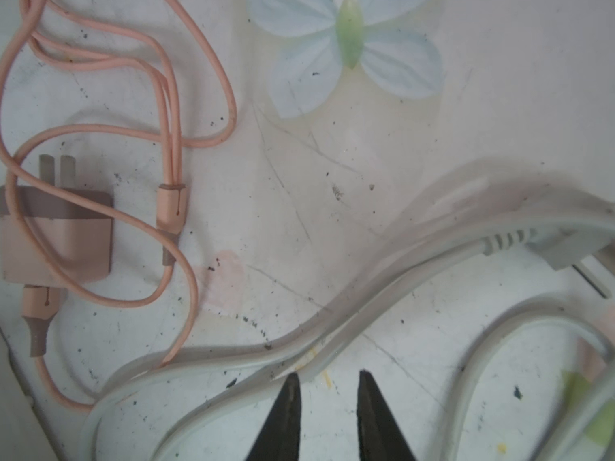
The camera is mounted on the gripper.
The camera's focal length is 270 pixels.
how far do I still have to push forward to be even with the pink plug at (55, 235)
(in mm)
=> Roughly 56 millimetres.
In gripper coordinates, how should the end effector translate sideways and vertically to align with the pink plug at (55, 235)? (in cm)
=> In the gripper's own frame, pointing the fingers straight at the pink plug at (55, 235) calls for a shift of 13.0 centimetres to the left and 2.8 centimetres up.
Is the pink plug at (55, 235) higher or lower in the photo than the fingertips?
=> In the photo, the pink plug at (55, 235) appears higher than the fingertips.
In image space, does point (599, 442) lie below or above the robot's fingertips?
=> Point (599, 442) appears below the robot's fingertips in the photo.
